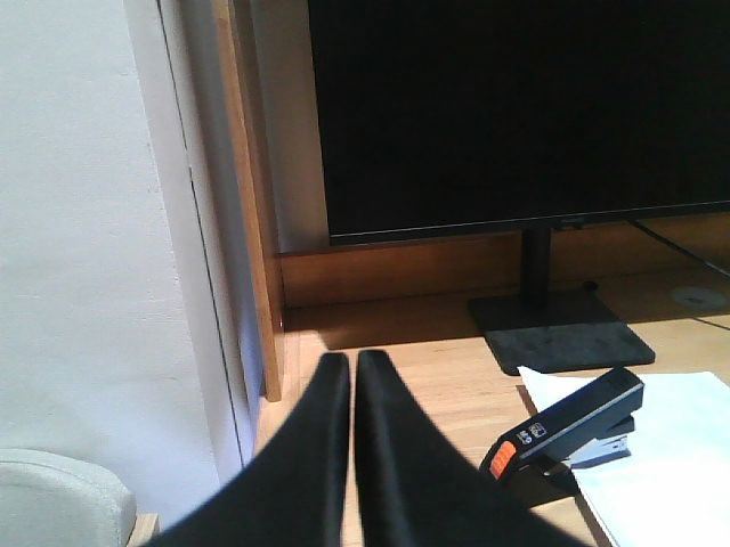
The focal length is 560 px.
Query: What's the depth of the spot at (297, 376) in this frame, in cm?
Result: 65.3
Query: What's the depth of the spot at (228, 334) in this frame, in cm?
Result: 73.4
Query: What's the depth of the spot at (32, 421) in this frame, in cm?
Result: 59.5
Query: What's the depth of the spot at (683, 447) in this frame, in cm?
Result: 49.1
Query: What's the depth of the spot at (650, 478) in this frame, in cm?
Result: 46.2
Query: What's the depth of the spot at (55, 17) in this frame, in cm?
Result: 44.5
